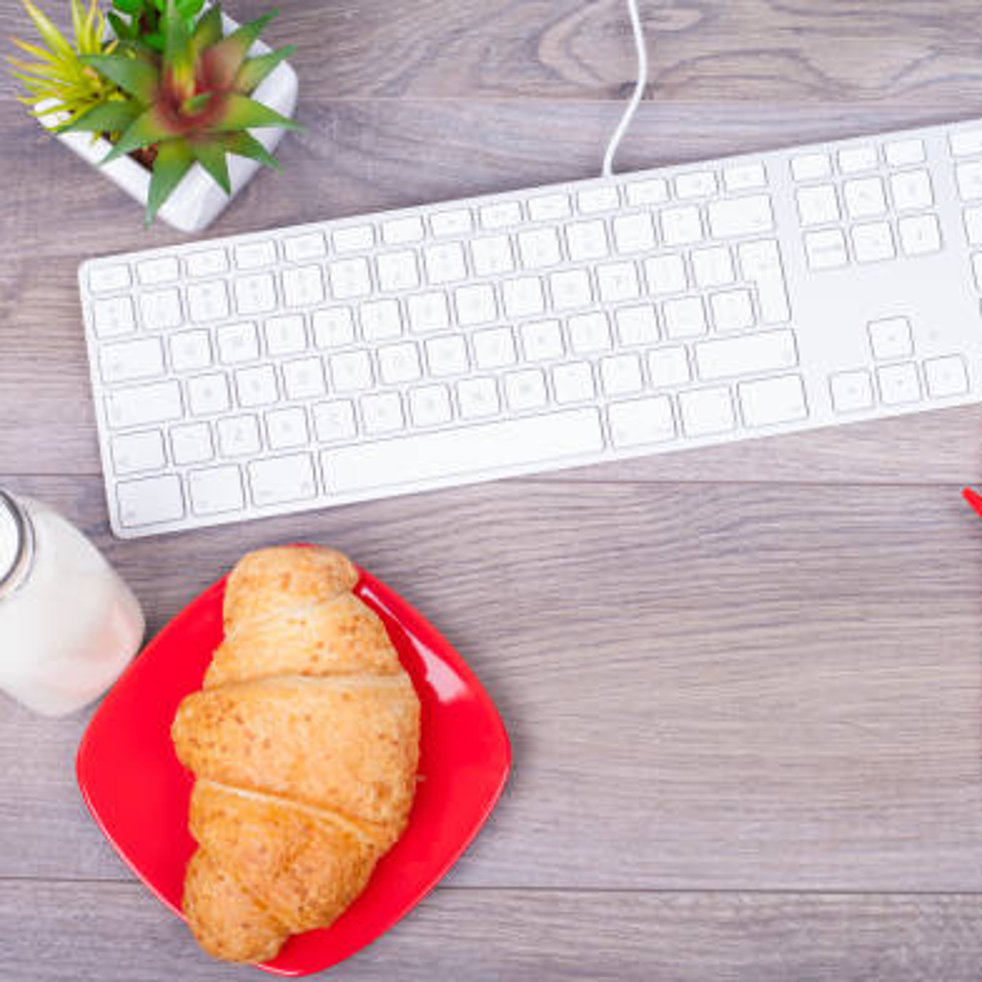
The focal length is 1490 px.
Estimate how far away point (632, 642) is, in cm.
60.3
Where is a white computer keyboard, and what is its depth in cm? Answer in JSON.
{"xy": [622, 319], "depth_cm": 59.5}
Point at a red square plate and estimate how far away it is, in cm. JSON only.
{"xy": [161, 785], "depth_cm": 58.4}
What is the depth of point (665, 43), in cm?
62.8
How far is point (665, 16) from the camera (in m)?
0.63
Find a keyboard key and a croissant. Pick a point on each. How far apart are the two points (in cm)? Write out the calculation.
Keyboard key: at (462, 452), depth ≈ 59.1 cm
Croissant: at (291, 752), depth ≈ 54.4 cm
Difference in the image plane ≈ 12.5 cm
Depth difference = 59.1 - 54.4 = 4.7 cm
Total distance = √(difference in the image plane² + depth difference²) = √(12.5² + 4.7²) = 13.4 cm
